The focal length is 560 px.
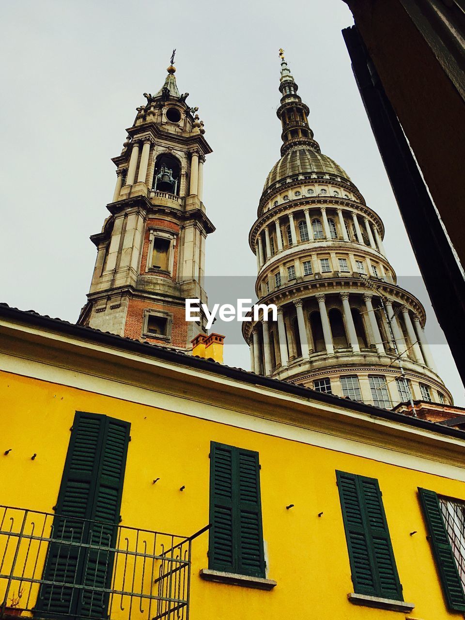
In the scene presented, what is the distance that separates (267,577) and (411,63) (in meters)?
9.27

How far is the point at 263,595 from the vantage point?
31.8ft

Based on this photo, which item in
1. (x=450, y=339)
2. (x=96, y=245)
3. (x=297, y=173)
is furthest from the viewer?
(x=297, y=173)

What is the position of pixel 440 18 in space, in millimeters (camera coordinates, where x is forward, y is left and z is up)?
(2764, -1031, 1447)

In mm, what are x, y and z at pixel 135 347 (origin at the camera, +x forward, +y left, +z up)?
(10969, 1914, -740)

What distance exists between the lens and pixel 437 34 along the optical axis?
277 centimetres

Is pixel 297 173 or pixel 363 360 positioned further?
pixel 297 173

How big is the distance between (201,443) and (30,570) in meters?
3.81

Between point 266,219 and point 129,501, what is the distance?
5091 centimetres

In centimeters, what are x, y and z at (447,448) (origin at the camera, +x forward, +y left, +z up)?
(1334, -516, -332)

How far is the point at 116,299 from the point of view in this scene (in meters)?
28.8

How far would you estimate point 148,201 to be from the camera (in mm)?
33625

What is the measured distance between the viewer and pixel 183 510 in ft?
32.8

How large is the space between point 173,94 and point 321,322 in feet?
74.5

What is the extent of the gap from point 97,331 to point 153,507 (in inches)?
134

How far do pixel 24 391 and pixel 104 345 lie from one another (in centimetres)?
167

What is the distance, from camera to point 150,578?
8953 mm

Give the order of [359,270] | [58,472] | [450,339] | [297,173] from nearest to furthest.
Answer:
[450,339], [58,472], [359,270], [297,173]

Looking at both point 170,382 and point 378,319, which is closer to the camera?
point 170,382

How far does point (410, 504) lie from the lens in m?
12.1

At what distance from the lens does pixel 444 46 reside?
2699 millimetres

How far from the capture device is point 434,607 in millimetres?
10875

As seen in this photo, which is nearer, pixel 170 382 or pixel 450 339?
pixel 450 339
